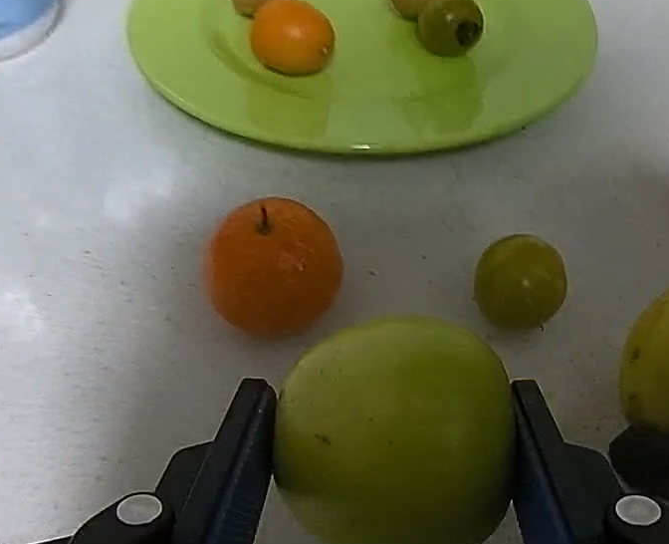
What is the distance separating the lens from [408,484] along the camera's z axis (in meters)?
0.094

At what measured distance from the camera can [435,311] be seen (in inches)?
7.59

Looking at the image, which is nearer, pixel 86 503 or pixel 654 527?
pixel 654 527

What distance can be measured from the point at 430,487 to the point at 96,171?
189 millimetres

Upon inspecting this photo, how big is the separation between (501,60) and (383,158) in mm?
79

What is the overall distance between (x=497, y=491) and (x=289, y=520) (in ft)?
0.251

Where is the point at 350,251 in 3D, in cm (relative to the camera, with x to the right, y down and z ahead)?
(0.6, -0.7, 20.7)

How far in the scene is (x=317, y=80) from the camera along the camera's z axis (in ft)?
0.813

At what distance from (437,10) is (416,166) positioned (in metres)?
0.074

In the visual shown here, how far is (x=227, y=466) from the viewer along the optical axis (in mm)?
93

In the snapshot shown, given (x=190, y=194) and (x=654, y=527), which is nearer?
(x=654, y=527)

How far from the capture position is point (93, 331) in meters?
0.189

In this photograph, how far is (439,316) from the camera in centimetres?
19.2

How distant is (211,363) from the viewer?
184 mm

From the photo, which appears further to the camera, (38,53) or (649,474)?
(38,53)

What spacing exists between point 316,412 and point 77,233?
0.483 ft

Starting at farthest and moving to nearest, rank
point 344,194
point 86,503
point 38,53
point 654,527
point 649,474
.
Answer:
point 38,53 → point 344,194 → point 86,503 → point 649,474 → point 654,527

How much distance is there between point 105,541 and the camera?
0.073 meters

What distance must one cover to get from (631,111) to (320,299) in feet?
0.582

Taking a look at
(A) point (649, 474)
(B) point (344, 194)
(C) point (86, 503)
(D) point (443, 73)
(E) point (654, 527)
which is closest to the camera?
(E) point (654, 527)

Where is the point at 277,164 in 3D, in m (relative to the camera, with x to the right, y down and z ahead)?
(-0.022, -0.040, 0.228)

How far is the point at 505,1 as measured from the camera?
281 millimetres

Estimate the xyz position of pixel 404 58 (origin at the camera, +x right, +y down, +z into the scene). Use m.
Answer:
(0.030, -0.095, 0.258)
